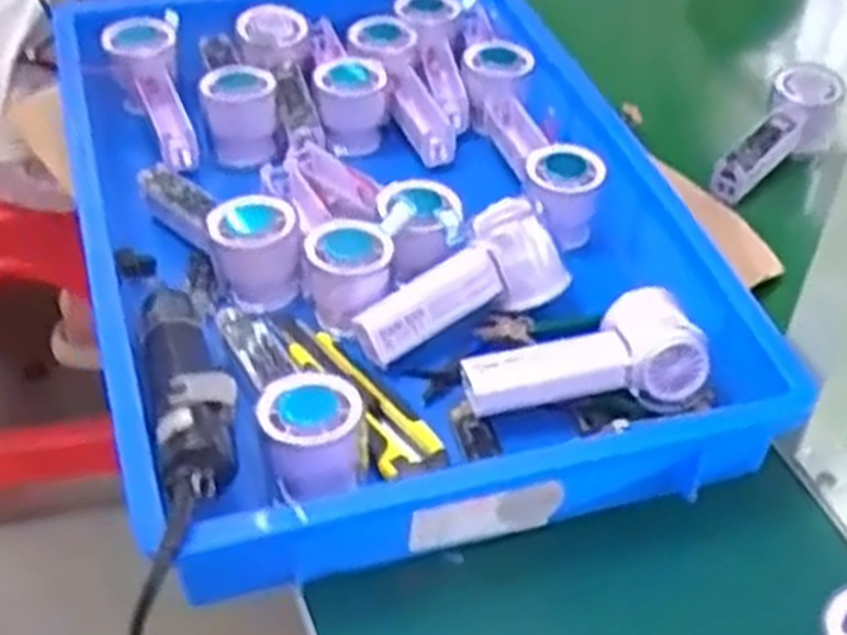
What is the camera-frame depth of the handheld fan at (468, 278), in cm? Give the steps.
Edge pixels: (354, 337), (551, 238)
Physical size parallel to the image plane ≈ 14.0 cm
Apparent size = √((551 - 354)² + (337 - 238)²) = 220 px
Focal length ≈ 1150 px
Depth = focal length · physical size / apparent size = 1150 · 14.0 / 220 = 73.2 cm
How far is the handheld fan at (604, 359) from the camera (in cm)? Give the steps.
Edge pixels: (461, 363), (710, 355)
Physical size parallel to the image plane ≈ 14.6 cm
Apparent size = √((710 - 461)² + (363 - 355)²) = 249 px
Depth = focal length · physical size / apparent size = 1150 · 14.6 / 249 = 67.4 cm
